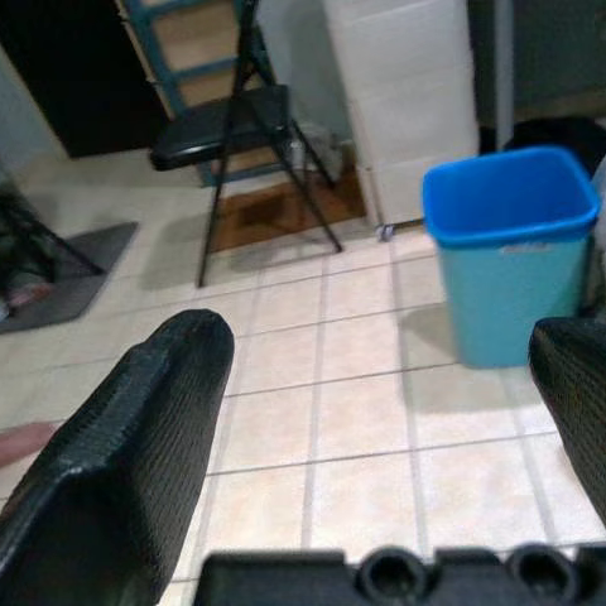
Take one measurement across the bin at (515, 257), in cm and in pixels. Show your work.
Physical size ≈ 23.3 cm
Opposite edges: (442, 272), (588, 243)
Size in pixels = √((588 − 442)² + (272 − 243)²) = 149 px
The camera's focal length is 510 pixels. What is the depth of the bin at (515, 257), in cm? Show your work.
Distance from the camera = focal length × physical size ÷ size in pixels = 510 × 23.3 ÷ 149 = 79.8 cm
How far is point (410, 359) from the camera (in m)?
1.09
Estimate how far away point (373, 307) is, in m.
1.24
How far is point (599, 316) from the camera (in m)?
0.93
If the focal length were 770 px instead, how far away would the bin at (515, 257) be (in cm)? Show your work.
Distance from the camera = focal length × physical size ÷ size in pixels = 770 × 23.3 ÷ 149 = 120.4 cm
